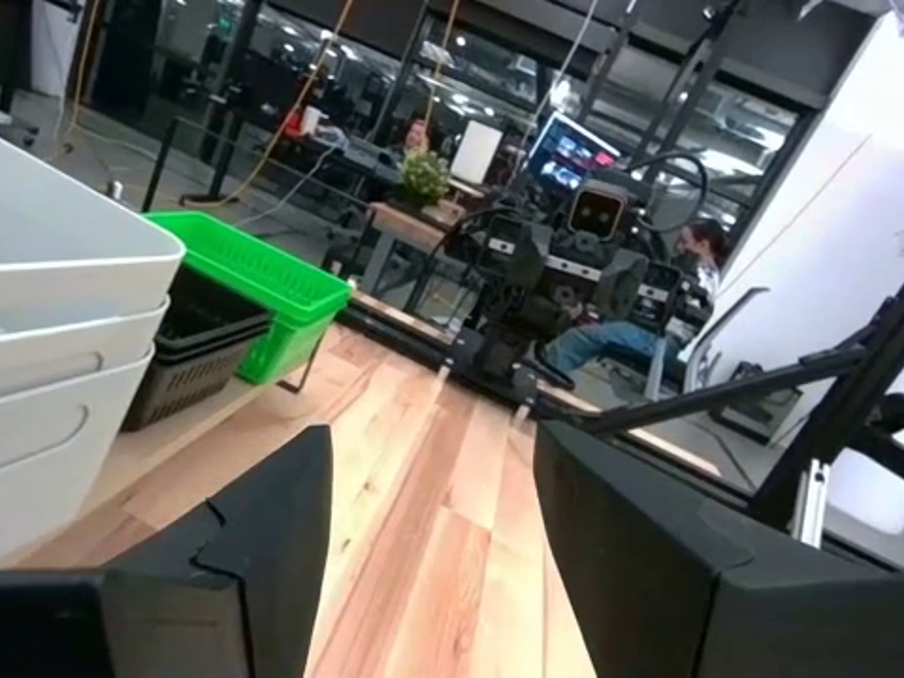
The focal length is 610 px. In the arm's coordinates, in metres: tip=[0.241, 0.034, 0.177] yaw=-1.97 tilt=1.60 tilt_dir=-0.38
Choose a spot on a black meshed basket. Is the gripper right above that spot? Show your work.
Black meshed basket: pixel (196, 313)
Spot straight below the gripper: below the image
Offset right in the image ~ -0.101 m
Offset up in the image ~ 0.304 m
Image right, in the arm's axes = (cos(yaw), sin(yaw)) = (cos(-1.97), sin(-1.97)) = (-0.389, -0.921)
Image up, in the arm's axes = (-sin(yaw), cos(yaw)) = (0.921, -0.389)
Move = offset right * image right + offset up * image up = -0.101 * (-0.389, -0.921) + 0.304 * (0.921, -0.389) = (0.319, -0.025) m
New position = tip + move = (0.241, 0.034) + (0.319, -0.025) = (0.560, 0.009) m
Length of the move = sqrt(0.319**2 + (-0.025)**2) = 0.320 m
Lined up (within 0.02 m)? 0.320 >= 0.02, so no
